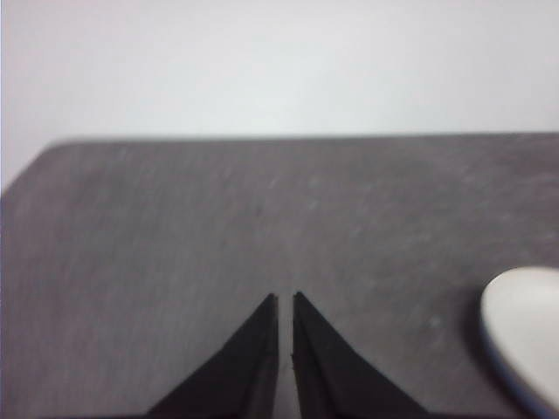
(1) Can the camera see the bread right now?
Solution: no
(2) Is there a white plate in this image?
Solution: yes
